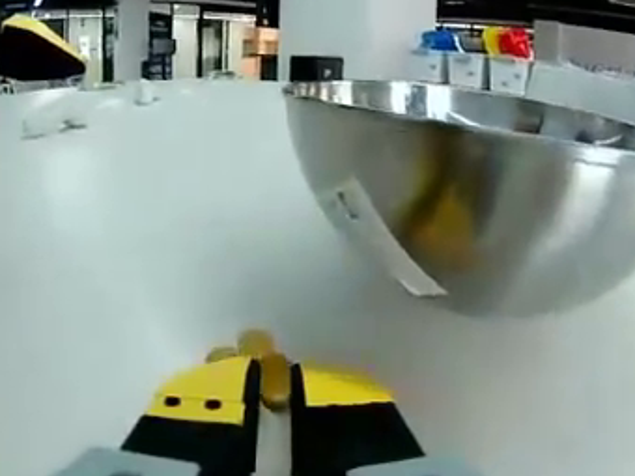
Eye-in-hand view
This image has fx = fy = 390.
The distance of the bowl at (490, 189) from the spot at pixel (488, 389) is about 8.4 cm.
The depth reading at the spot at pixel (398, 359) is 14.6 cm.
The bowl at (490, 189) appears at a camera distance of 8.7 cm.
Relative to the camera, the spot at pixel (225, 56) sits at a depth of 538.8 cm.
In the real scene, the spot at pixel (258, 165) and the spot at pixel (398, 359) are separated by 27.3 cm, point to point.
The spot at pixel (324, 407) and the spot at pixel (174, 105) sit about 81.6 cm from each other.
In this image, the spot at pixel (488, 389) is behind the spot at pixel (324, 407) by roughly 4.4 cm.
